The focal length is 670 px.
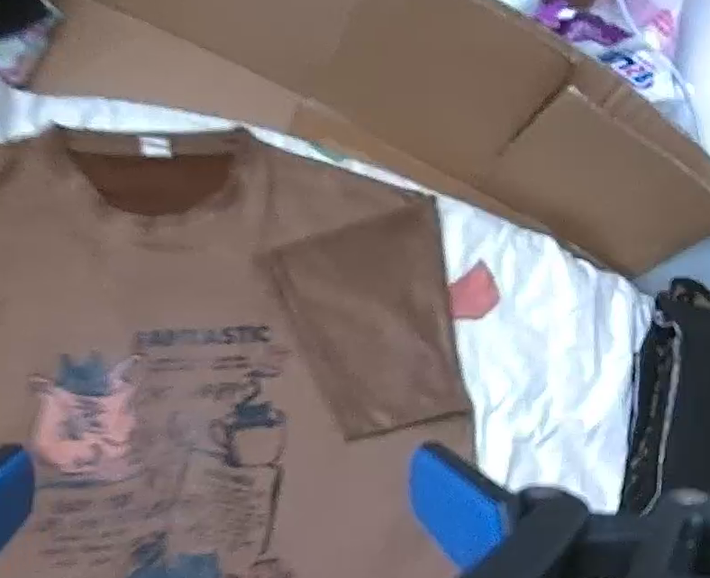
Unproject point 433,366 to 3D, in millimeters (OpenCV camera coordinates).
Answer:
(74, 71, 612)

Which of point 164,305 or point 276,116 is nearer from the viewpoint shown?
point 164,305

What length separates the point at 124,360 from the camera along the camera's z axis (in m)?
0.519

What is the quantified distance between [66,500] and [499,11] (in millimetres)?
559

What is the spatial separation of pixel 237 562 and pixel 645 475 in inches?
16.20

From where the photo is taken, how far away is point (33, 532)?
1.452ft

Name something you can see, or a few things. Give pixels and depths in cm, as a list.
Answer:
- white bedspread (541, 345): 66.7 cm
- flattened cardboard sheet (273, 4): 64.9 cm

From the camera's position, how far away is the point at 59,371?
0.496 m

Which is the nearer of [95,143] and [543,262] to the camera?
[95,143]

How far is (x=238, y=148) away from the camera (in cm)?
62.5

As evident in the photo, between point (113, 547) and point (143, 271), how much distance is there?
23.5cm

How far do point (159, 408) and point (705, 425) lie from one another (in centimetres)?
50.6

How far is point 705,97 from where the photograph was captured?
71.8cm

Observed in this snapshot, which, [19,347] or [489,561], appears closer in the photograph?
[489,561]

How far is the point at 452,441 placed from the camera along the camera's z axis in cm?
59.1

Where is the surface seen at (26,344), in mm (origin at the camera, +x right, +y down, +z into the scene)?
(-266, 45, 493)

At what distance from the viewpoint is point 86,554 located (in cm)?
45.1

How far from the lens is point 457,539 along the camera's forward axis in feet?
0.372
